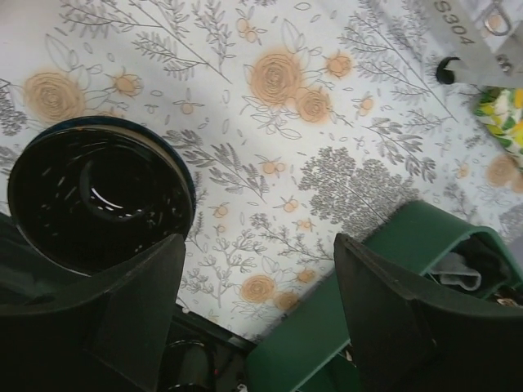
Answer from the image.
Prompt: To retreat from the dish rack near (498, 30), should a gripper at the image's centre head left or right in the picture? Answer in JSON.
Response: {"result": "left"}

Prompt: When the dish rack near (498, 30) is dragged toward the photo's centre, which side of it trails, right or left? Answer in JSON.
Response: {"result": "right"}

